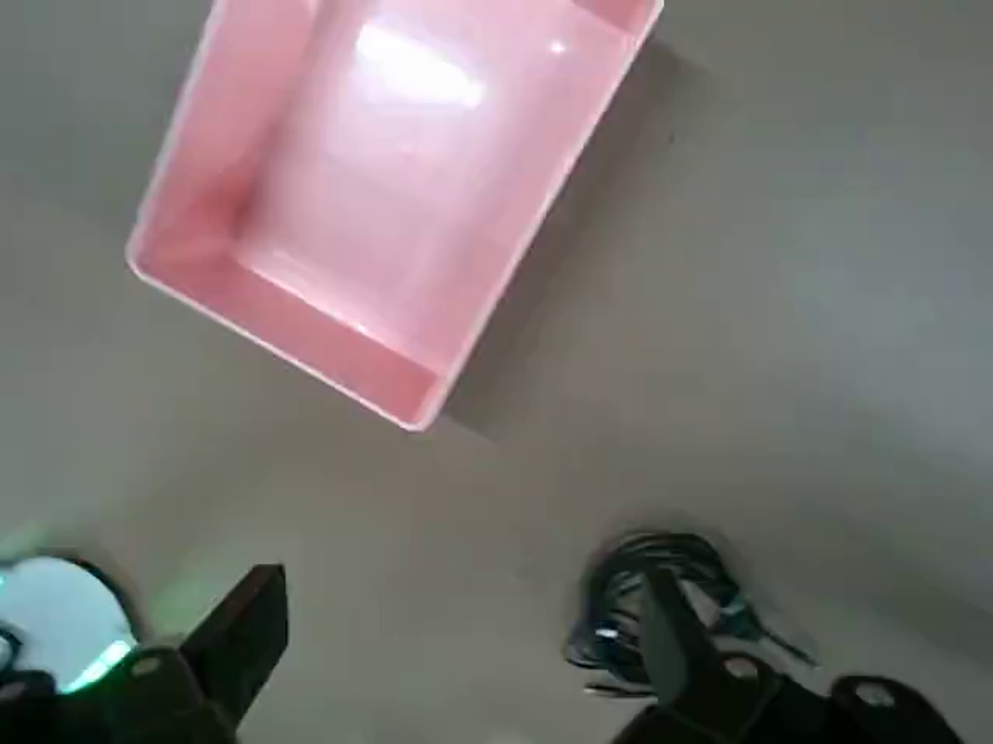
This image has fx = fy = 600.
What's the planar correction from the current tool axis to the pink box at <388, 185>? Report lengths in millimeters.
Move 84 mm to the left and 163 mm up.

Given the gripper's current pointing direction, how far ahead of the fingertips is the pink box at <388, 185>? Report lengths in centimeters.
Roughly 33.7 cm ahead of the tips.

